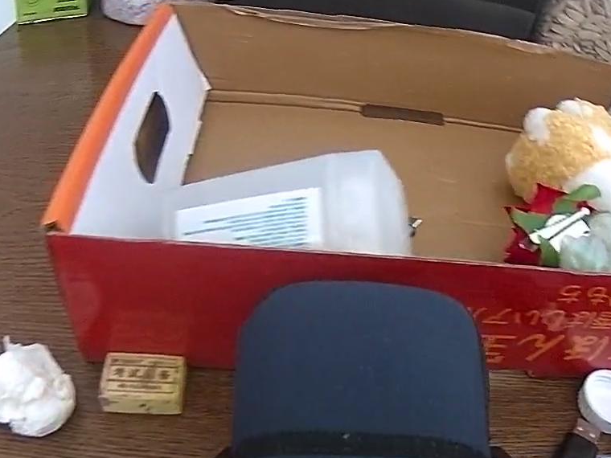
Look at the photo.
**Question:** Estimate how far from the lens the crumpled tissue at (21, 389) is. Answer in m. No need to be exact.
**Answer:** 0.19

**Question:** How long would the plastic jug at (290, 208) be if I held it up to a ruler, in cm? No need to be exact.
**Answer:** 9

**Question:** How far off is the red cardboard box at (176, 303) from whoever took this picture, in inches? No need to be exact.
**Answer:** 8

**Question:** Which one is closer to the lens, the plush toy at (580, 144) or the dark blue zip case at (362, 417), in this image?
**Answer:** dark blue zip case

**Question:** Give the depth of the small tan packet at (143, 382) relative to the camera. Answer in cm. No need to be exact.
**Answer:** 21

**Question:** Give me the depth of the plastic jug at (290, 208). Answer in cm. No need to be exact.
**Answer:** 20

